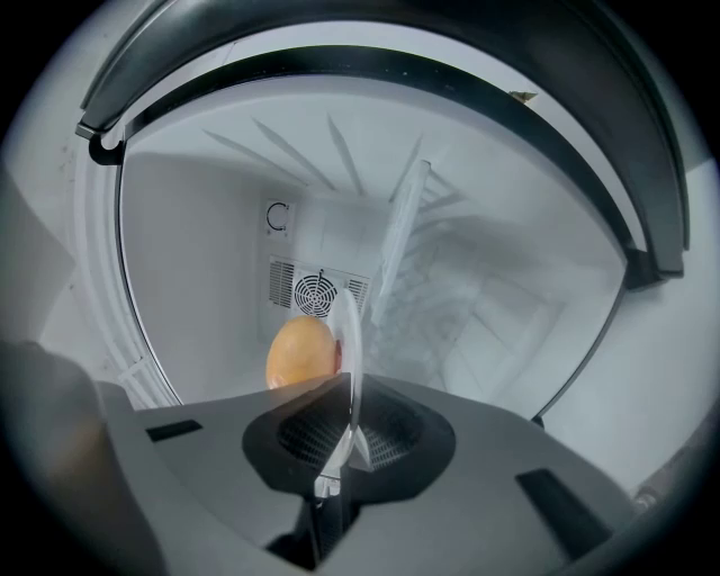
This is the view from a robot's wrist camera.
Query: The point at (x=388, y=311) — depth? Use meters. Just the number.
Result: 0.296
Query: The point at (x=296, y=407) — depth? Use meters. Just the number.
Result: 0.064
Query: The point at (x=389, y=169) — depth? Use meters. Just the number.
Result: 0.097
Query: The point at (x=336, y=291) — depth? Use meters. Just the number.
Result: 0.291
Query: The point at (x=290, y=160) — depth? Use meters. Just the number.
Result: 0.115
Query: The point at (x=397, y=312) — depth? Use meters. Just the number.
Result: 0.294
